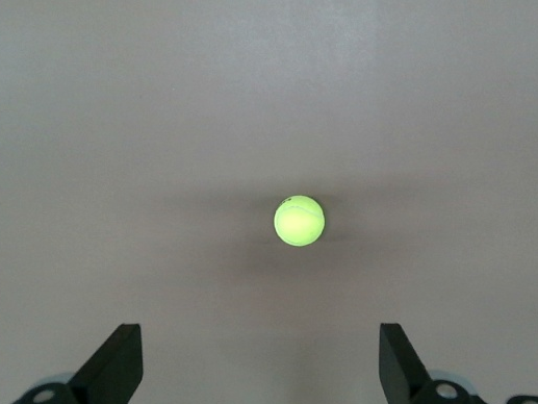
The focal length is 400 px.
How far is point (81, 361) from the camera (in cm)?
62.5
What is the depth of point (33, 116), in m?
0.549
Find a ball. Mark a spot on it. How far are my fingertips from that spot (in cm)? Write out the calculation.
Where the fingertips would meet: pixel (262, 332), depth ≈ 16.4 cm
Ball: pixel (299, 216), depth ≈ 50.3 cm
Forward = object depth - fingertip depth = 50.3 - 16.4 = 33.9 cm
Right of the fingertips ≈ 2.5 cm
Down from the fingertips ≈ -1.7 cm
Distance = √(forward² + right² + down²) = √(33.9² + 2.5² + (-1.7)²) = 34.0 cm
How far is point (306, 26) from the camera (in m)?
0.506
